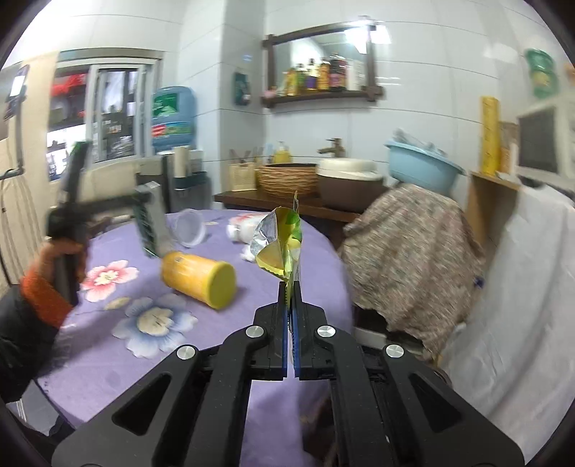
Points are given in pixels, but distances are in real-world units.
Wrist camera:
Input: What's the length of the vector from the point at (177, 88) to the point at (345, 253)?
Output: 122.5 centimetres.
Input: Say the depth of the point at (356, 245).
Output: 79.8 centimetres.
Input: How much extra distance from the camera does the point at (247, 78) have compared with the point at (345, 253)?
Output: 27.0 centimetres.
Input: I'd like the distance from the camera to the point at (203, 262).
Output: 30.2 centimetres.
Input: What's the camera's distance to the point at (365, 209)?
Output: 76.1 centimetres.
Input: For this image, determine the depth of the point at (206, 204).
Output: 129.8 centimetres.
Input: how about the point at (177, 88), is it farther than 200 centimetres from the camera
Output: No.
